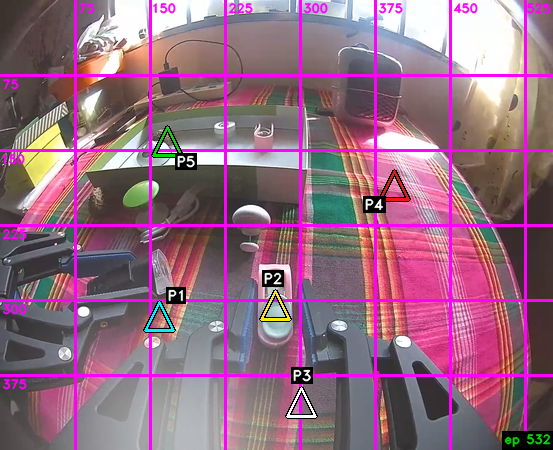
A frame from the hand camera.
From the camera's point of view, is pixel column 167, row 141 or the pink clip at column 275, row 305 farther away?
Pixel column 167, row 141.
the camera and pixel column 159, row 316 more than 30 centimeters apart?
Nope.
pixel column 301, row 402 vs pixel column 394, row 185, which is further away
Pixel column 394, row 185.
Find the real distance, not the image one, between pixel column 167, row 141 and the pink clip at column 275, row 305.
24.7 centimeters.
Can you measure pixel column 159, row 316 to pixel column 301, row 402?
10.0 centimeters.
